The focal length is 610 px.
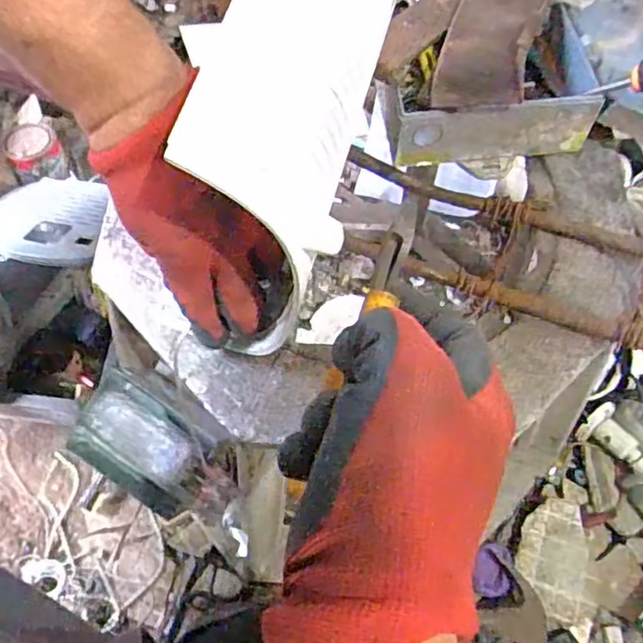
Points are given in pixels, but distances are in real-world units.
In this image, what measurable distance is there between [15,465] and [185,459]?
1.210ft

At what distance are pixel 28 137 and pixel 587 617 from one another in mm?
915

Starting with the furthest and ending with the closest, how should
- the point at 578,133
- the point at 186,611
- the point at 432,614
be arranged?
the point at 186,611, the point at 578,133, the point at 432,614

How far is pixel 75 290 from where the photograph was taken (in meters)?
0.678

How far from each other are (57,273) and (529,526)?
1.977 feet

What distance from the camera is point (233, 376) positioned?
39.9 centimetres

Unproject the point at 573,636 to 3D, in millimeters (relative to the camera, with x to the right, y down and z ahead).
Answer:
(273, 341, 654)

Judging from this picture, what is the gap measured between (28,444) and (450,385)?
2.166 feet

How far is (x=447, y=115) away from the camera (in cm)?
43.7

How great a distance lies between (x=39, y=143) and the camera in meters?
0.836

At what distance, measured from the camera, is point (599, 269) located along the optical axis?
0.437 metres

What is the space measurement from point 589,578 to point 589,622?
0.046 metres

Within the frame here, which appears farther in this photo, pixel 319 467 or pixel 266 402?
pixel 266 402

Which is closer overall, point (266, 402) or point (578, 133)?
point (266, 402)

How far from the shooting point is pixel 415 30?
0.474 m

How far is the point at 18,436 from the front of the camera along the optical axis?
2.349 ft

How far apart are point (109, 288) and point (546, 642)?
569 mm

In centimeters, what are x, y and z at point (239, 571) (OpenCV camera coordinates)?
(-8.9, 27.1, 65.7)

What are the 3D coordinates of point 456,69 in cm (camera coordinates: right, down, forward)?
(9.9, -18.4, 44.3)

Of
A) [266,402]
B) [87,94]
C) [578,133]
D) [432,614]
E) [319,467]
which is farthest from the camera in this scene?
[578,133]

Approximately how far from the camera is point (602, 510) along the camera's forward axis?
710 mm

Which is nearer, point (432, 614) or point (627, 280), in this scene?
point (432, 614)

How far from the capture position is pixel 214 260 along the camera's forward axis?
0.322m
